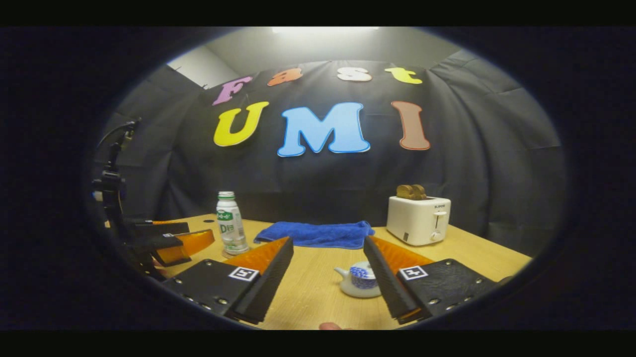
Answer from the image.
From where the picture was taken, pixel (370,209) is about 21.5 inches away.
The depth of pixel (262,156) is 24.4 inches.
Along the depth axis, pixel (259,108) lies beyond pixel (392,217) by 6.6 inches.
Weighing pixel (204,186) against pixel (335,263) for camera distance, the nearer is pixel (335,263).
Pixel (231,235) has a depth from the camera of 11.3 inches.
